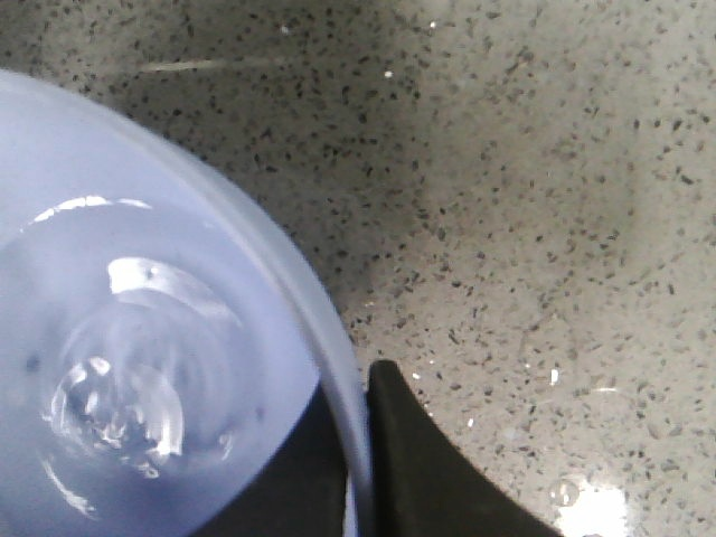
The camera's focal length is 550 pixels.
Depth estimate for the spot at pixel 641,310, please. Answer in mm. Around 147 mm
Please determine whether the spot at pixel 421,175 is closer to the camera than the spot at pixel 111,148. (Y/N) N
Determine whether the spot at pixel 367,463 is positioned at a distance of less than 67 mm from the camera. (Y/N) N
